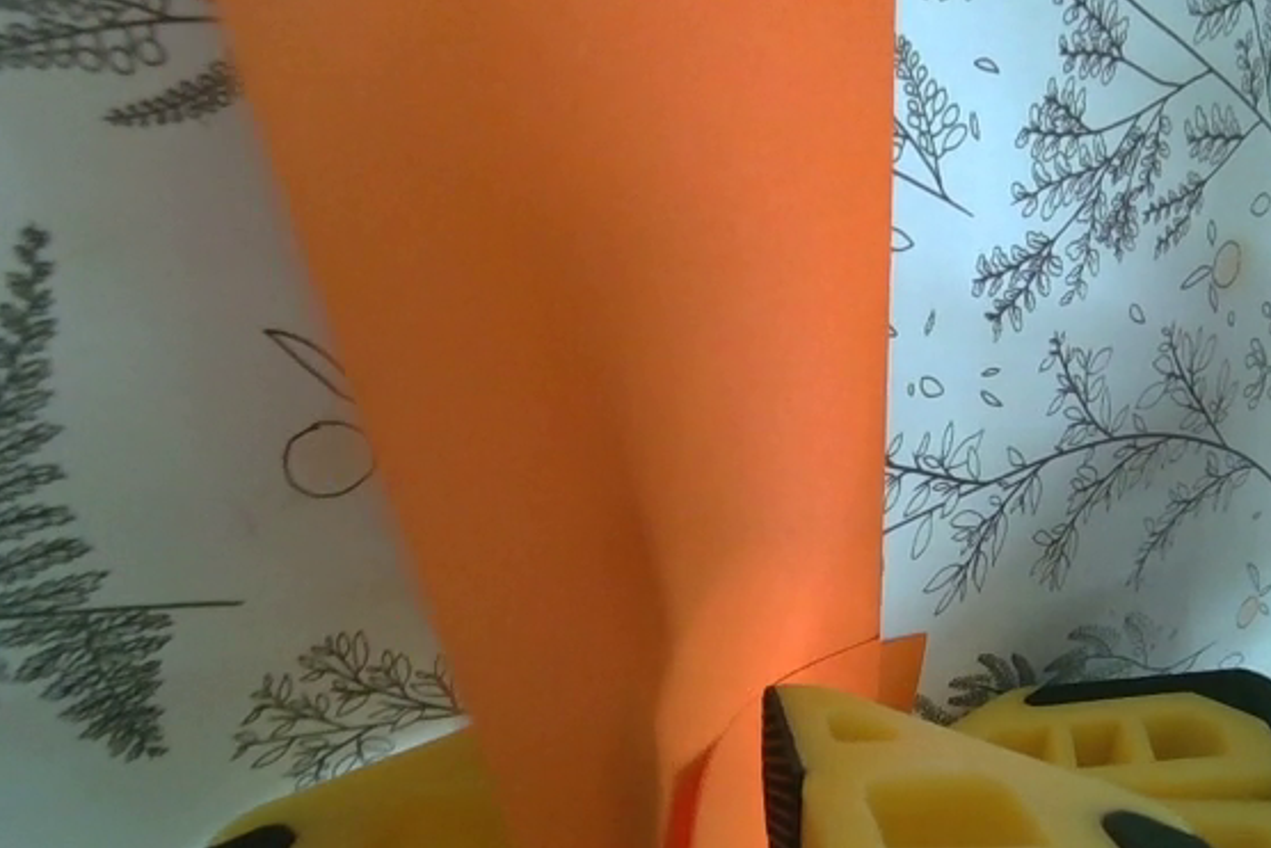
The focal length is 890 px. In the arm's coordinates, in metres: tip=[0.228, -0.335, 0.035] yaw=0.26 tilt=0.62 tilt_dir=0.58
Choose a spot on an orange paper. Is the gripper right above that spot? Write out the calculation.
Orange paper: at (570, 97)
Going straight down, the gripper lands at: (662, 689)
Error right in the image ~ -0.004 m
Error up in the image ~ 0.063 m
Image right, in the arm's axes = (cos(yaw), sin(yaw)) = (cos(0.26), sin(0.26)) = (0.966, 0.257)
Image up, in the arm's axes = (-sin(yaw), cos(yaw)) = (-0.257, 0.966)
Move = error right * image right + error up * image up = -0.004 * (0.966, 0.257) + 0.063 * (-0.257, 0.966) = (-0.020, 0.060) m
New position = tip + move = (0.228, -0.335) + (-0.020, 0.060) = (0.208, -0.275) m
Length of the move = sqrt((-0.020)**2 + 0.060**2) = 0.063 m
Lined up (within 0.02 m)? 0.063 >= 0.02, so no
